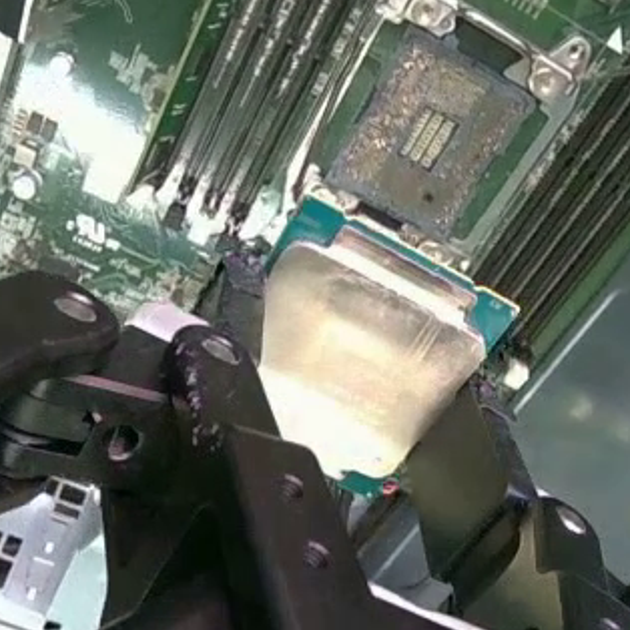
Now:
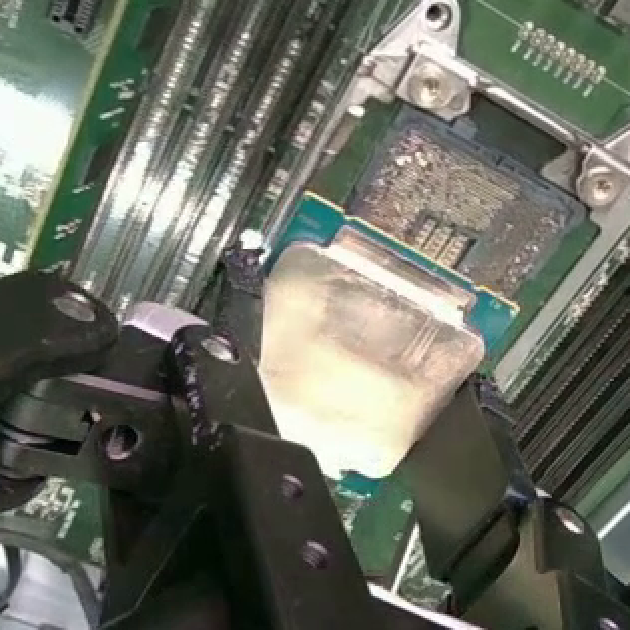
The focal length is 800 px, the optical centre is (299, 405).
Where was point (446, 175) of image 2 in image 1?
[438, 76]
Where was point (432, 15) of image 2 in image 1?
out of view
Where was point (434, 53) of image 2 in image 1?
out of view
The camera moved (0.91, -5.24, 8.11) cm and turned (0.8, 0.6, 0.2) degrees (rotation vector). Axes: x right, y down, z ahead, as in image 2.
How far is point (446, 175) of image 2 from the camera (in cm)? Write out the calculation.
Match in image 1: (438, 76)
Lens distortion: small
Corrected for the turn = (438, 76) rotated by (-0.8, -0.6, -0.2) degrees = (428, 89)
Parallax in y = 89 - 175 = -86 px
Pixels from centre = 89 - 405 = -316 px
Depth = (focal length · move down - pixels from centre · move ahead) / parallax = (800 · (-5.24) - (-316) · 8.11) / (-86) = (-4192 - (-2562.76)) / (-86) = -1629.24 / (-86) = 18.9 cm
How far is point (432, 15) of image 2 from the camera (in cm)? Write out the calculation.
Match in image 1: out of view, so can't triangulate
Depth ≈ 16.7 cm
